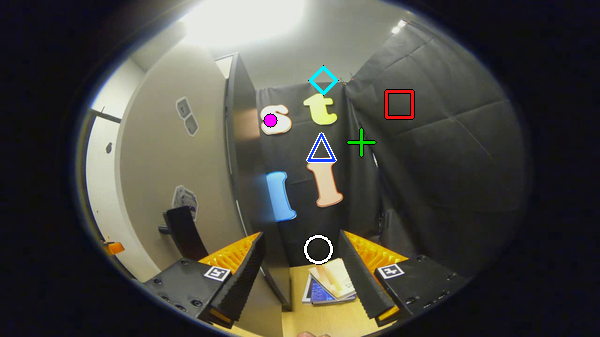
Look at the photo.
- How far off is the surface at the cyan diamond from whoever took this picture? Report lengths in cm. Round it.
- 99 cm.
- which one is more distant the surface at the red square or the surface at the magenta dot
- The surface at the magenta dot.
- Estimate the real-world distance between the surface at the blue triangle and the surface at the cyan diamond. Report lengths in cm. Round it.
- 69 cm.
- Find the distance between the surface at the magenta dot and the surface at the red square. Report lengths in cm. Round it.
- 71 cm.
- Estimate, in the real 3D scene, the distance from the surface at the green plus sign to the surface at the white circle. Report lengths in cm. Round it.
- 81 cm.
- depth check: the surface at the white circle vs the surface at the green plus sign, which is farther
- The surface at the green plus sign.
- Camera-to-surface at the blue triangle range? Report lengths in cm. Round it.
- 87 cm.
